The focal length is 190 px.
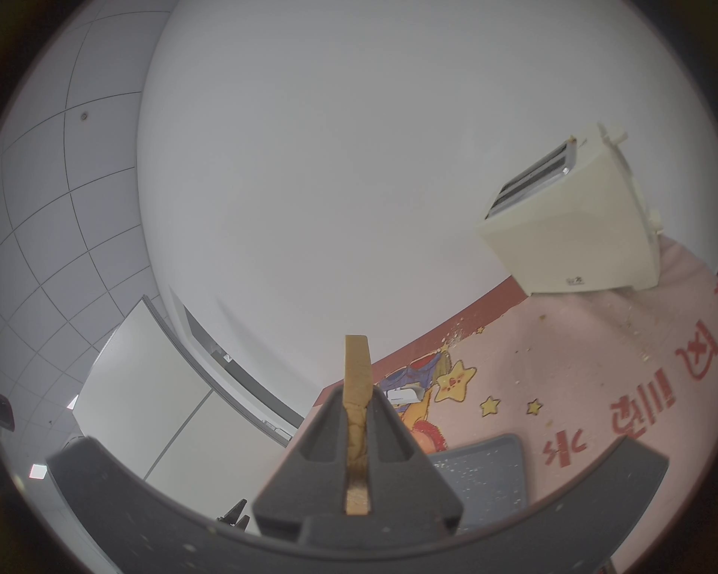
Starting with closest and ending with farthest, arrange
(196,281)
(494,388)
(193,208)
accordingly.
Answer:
(494,388), (193,208), (196,281)

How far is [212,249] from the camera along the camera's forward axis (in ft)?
2.482

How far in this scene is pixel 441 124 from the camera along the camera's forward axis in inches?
10.59

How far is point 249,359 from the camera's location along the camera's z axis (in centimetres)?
125.4

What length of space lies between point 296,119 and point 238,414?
1070 mm

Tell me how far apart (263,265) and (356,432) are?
69.2 centimetres

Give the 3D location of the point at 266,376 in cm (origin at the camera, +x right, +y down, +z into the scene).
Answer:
(-67.7, 66.5, 127.8)

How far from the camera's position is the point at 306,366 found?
0.893 meters

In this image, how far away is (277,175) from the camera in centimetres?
44.9

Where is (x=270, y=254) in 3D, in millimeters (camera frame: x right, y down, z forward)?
(-290, -107, 608)

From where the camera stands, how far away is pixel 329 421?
0.065 metres

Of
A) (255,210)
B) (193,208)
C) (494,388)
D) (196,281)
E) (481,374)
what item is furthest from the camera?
(196,281)

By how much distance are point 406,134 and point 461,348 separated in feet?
1.394

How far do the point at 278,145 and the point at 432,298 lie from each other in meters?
0.545

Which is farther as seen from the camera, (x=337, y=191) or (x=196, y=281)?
(x=196, y=281)

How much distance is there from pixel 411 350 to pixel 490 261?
1.002 feet

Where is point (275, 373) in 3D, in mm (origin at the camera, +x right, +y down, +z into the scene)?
(-540, 562, 1145)

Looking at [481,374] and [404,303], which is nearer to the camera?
[481,374]

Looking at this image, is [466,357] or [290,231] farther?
[290,231]

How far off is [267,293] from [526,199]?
794 mm

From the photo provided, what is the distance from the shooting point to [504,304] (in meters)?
0.316

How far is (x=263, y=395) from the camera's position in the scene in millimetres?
2457

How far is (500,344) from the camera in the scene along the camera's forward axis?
0.263 m
